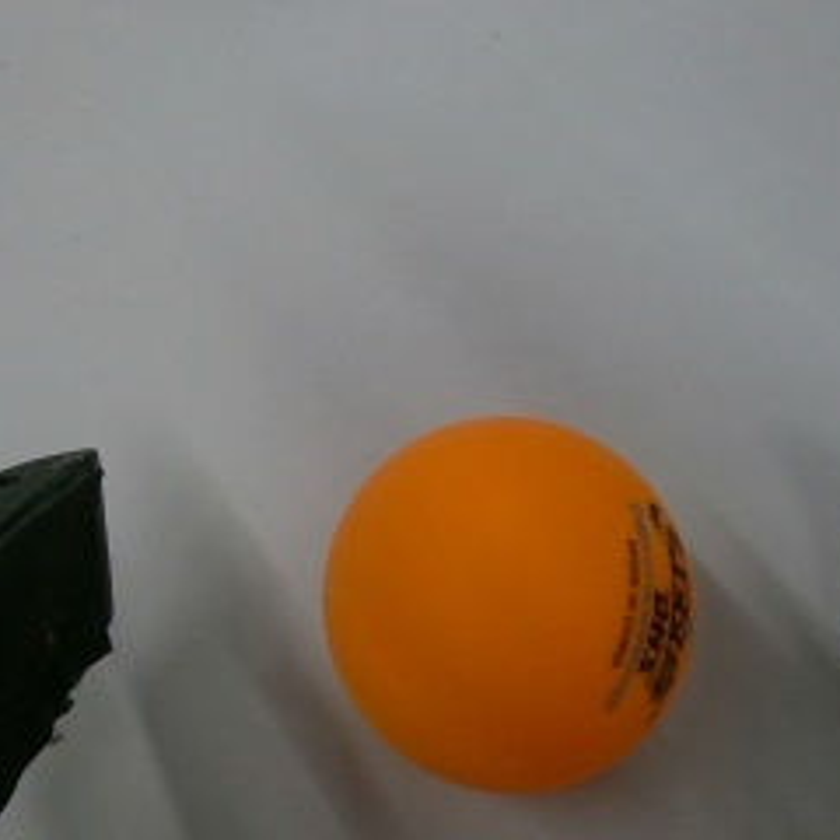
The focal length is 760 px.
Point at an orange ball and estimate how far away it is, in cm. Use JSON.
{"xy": [509, 572], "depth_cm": 7.0}
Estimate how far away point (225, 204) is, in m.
0.14
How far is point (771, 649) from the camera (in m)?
0.10
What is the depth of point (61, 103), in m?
0.16
